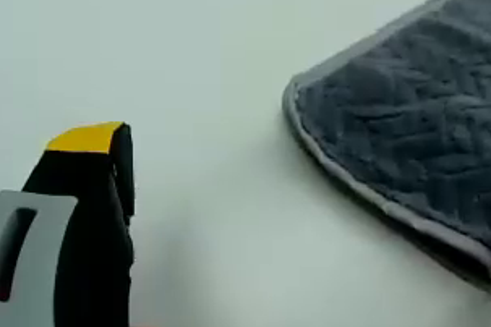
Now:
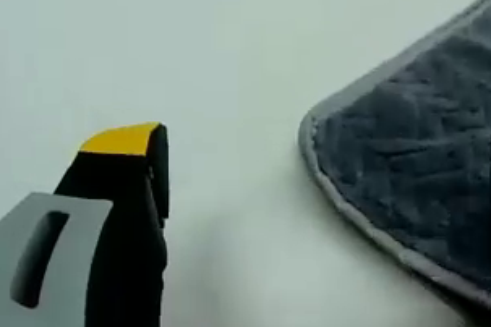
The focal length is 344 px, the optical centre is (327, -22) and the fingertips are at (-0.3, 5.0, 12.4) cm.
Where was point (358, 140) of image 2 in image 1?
[339, 107]
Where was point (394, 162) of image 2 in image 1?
[372, 125]
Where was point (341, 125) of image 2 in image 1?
[322, 94]
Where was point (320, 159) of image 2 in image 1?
[302, 120]
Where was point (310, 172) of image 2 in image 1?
[294, 132]
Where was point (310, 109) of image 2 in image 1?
[293, 77]
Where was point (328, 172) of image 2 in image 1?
[311, 131]
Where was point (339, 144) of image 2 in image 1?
[320, 110]
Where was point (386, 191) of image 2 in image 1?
[366, 150]
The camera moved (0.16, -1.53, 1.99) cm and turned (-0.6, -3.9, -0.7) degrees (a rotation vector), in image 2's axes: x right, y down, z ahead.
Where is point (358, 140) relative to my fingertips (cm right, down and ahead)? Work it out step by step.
Same point in image 1: (339, 107)
Lens distortion: too large to triangulate
Depth by eye ~ 17.3 cm
Right of the camera ~ 1.7 cm
Down from the camera ~ 8.9 cm
From the fingertips = (right, down, depth) - fingertips = (1.7, 8.9, 17.3) - (-0.3, 5.0, 12.4) = (2.0, 3.9, 4.9) cm
Would closing now pinch that exact spot? no
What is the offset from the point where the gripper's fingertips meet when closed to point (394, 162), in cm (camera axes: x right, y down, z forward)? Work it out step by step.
Same point in image 1: (372, 125)
Lens distortion: too large to triangulate
Depth by eye ~ 15.9 cm
Right of the camera ~ 3.5 cm
Down from the camera ~ 9.6 cm
From the fingertips = (right, down, depth) - fingertips = (3.5, 9.6, 15.9) - (-0.3, 5.0, 12.4) = (3.8, 4.6, 3.5) cm
Would closing now pinch that exact spot? no
